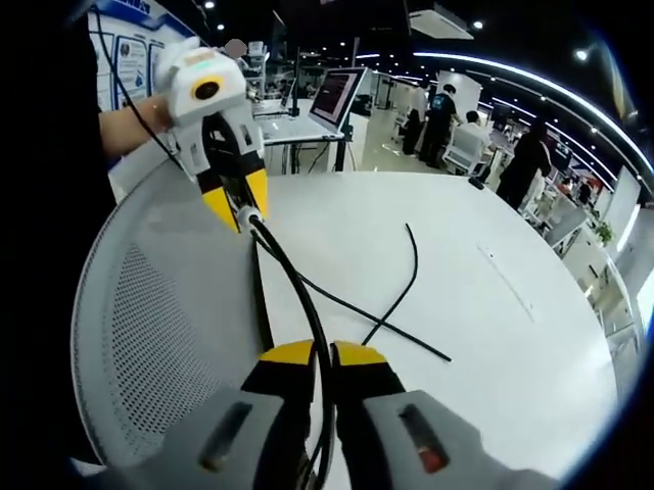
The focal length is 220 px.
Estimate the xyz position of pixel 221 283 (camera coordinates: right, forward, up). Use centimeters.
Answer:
(-15.6, 28.7, -5.2)

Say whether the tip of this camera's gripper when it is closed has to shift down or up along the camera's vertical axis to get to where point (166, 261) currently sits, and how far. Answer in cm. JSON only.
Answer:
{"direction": "up", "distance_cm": 4.6}

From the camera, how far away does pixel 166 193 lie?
0.730ft

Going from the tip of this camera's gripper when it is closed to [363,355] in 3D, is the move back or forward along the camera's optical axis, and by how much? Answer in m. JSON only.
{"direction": "back", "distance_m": 0.033}

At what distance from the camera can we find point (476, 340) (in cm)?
30.4

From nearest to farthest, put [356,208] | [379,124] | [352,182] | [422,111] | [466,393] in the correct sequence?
[466,393], [356,208], [352,182], [422,111], [379,124]

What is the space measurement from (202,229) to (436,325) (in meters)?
0.42

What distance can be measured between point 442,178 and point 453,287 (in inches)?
27.45

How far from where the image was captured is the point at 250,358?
0.26 m

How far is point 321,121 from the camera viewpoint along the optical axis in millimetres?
694

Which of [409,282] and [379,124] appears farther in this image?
[379,124]

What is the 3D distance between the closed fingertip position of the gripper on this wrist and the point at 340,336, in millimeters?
199

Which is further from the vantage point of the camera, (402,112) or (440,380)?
(402,112)

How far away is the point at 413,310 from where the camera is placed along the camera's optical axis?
0.35 metres

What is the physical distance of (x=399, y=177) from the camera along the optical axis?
2.599 ft

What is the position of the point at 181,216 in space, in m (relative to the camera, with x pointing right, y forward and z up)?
(-0.201, 0.247, 0.043)

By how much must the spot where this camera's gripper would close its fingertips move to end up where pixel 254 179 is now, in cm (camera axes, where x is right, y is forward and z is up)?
(-7.3, 6.4, 12.7)

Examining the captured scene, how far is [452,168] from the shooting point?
2694 millimetres

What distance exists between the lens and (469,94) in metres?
2.99

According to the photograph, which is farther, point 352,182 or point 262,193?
point 352,182

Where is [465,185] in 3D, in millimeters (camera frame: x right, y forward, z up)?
(679, 872, 307)

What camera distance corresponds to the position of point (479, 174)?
2.10 m

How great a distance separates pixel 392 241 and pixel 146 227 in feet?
1.55

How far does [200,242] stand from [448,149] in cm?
296.1

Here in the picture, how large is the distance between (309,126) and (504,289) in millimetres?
791

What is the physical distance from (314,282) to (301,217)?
0.644ft

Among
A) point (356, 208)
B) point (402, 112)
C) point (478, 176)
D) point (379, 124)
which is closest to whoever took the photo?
point (356, 208)
